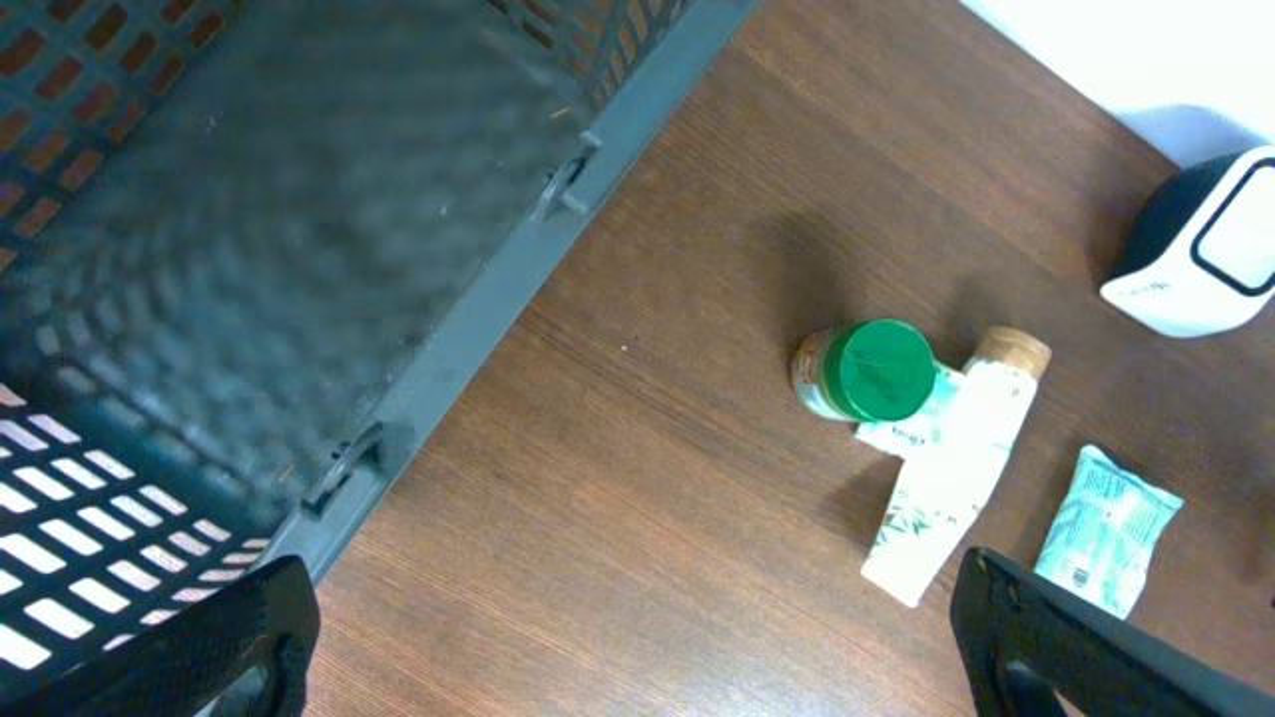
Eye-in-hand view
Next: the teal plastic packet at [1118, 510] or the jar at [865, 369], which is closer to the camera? the jar
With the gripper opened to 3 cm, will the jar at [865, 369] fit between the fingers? no
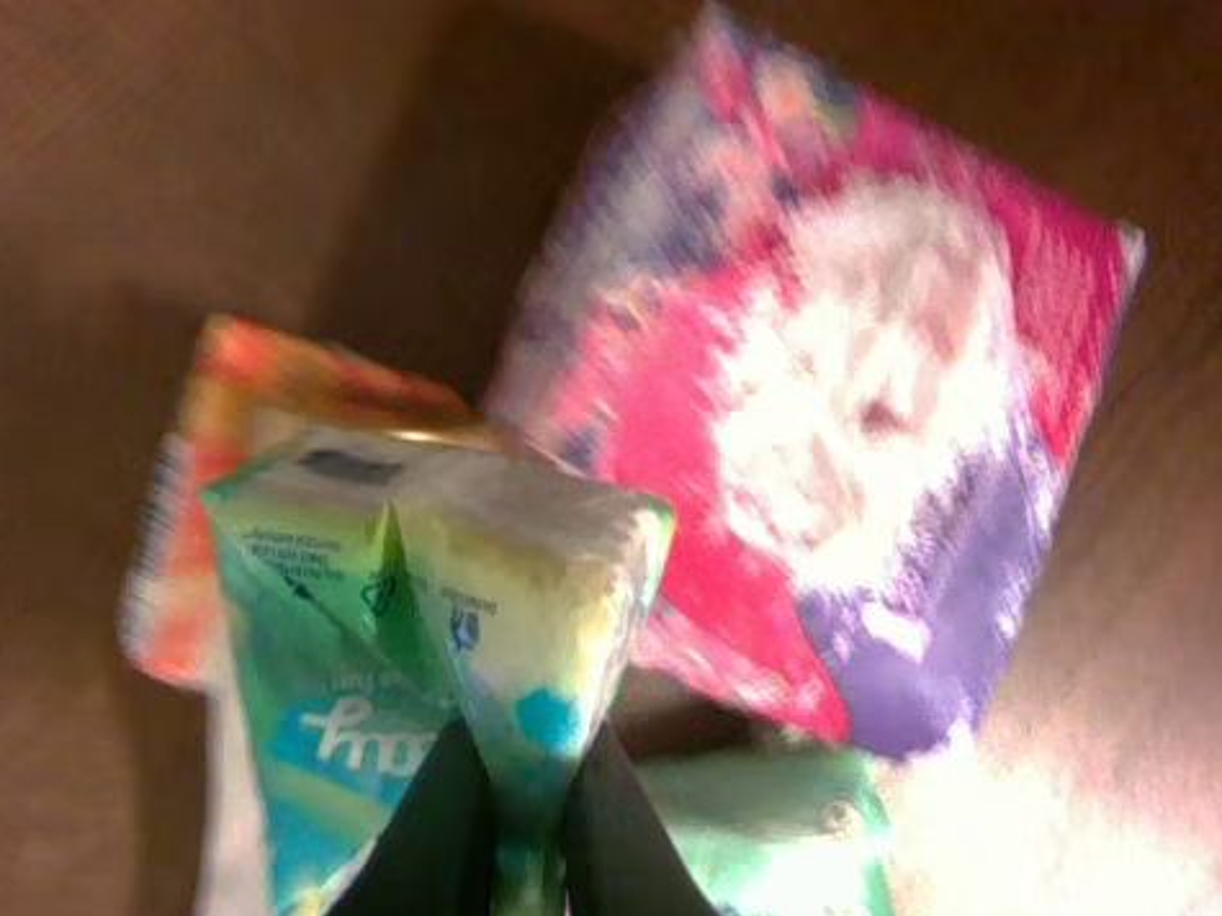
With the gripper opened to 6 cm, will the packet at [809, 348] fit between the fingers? no
